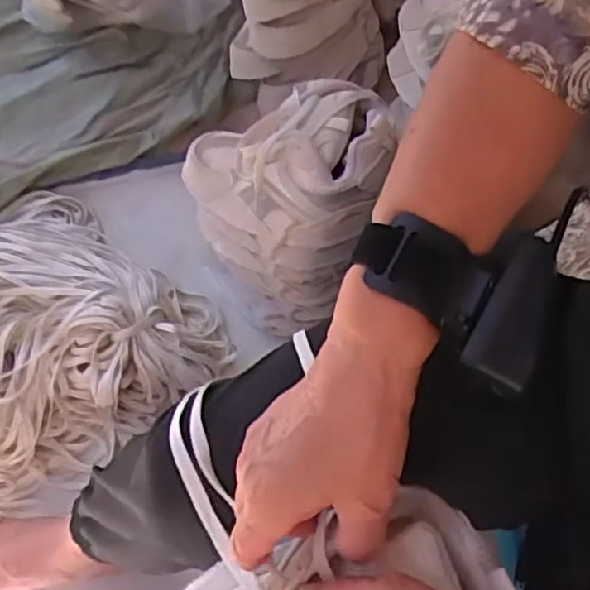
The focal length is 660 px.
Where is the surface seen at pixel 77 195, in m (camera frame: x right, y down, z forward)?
(-0.288, -0.137, 0.943)

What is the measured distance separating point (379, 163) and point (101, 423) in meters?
0.47

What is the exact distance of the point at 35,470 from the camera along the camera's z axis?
0.81 m

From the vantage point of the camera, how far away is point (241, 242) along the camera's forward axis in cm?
63.2

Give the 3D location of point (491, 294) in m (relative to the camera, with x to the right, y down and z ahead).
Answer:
(0.088, -0.001, 0.283)

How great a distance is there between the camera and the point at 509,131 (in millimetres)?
272

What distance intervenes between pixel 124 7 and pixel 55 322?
1.557 ft

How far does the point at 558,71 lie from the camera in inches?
10.32

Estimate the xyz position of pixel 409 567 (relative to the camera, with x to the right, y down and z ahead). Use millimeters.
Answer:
(56, 131, 320)

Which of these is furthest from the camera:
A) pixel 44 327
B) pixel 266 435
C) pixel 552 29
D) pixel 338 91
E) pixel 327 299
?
pixel 44 327

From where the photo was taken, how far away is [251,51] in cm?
82.6

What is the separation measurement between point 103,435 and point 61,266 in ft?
0.67

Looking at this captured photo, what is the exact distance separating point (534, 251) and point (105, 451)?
64.0 centimetres

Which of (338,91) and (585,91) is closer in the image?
(585,91)

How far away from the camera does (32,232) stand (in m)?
0.87

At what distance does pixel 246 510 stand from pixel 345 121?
33.6 centimetres

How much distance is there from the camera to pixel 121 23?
0.99 meters

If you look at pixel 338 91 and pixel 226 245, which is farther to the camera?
pixel 226 245

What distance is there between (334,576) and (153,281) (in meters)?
0.57

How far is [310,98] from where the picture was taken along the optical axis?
22.30 inches

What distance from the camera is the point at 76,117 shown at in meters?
0.99

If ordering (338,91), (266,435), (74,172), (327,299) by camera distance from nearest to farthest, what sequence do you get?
(266,435) < (338,91) < (327,299) < (74,172)

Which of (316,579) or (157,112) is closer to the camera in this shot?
(316,579)
